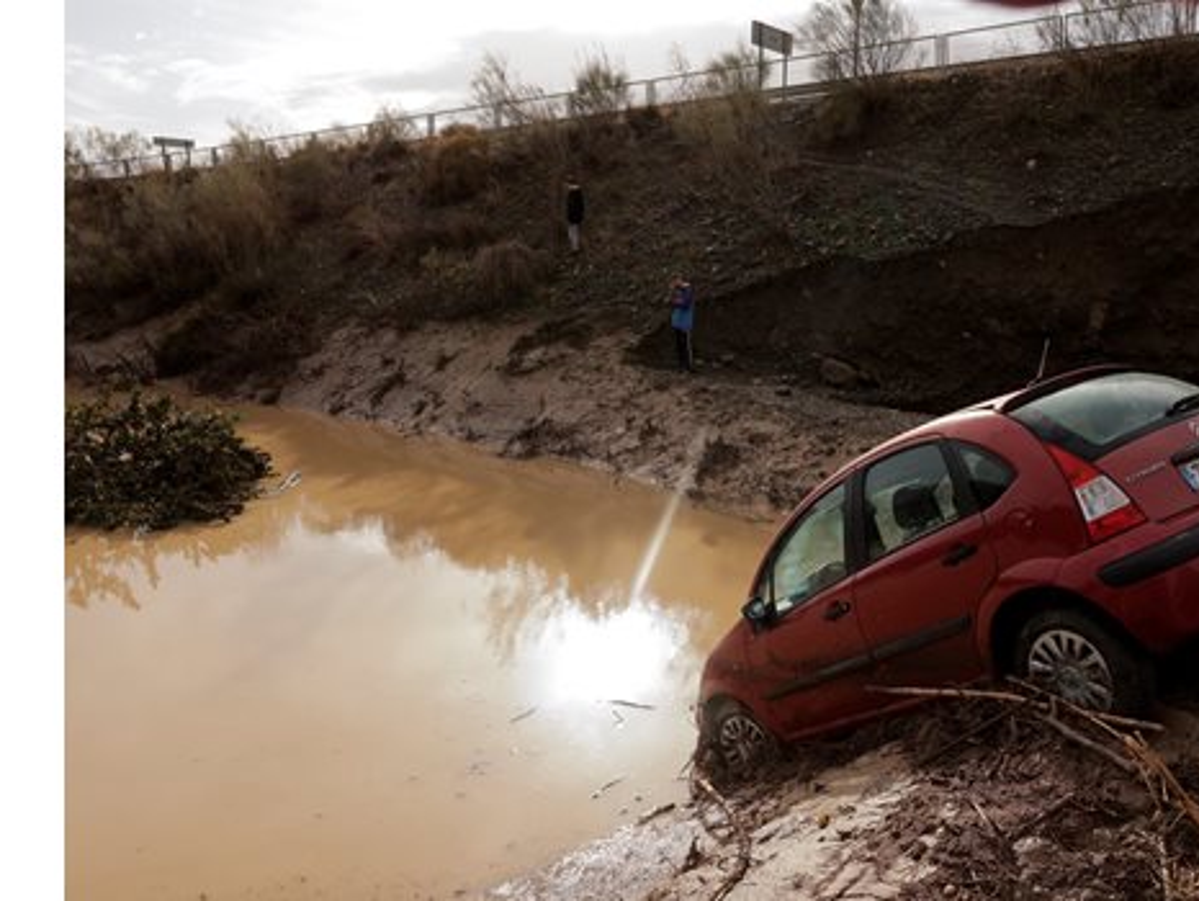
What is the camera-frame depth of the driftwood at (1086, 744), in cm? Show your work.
Edge pixels: (1044, 716), (1140, 773)
Actual span across the line of sight ≈ 41.0 cm
Apparent span = √((1140 - 1044)² + (773 - 716)²) = 112 px
Focal length ≈ 1030 px
Depth = focal length · actual span / apparent span = 1030 · 41.0 / 112 = 377.1 cm
